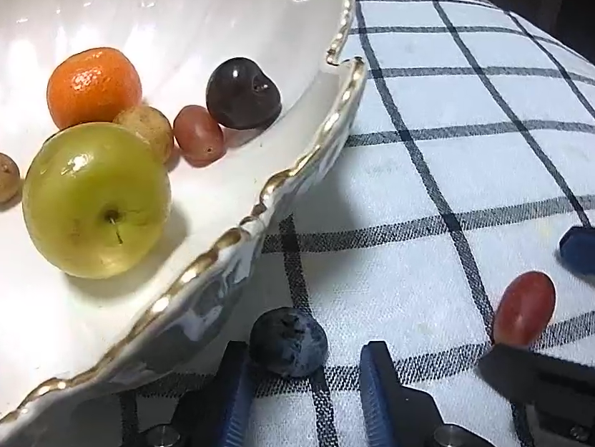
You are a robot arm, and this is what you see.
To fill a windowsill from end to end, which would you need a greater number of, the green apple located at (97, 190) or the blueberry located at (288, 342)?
The blueberry
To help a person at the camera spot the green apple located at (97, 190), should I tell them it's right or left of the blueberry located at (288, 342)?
Left
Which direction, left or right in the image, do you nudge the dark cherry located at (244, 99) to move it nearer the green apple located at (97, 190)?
Left
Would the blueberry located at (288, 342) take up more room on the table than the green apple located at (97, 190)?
No
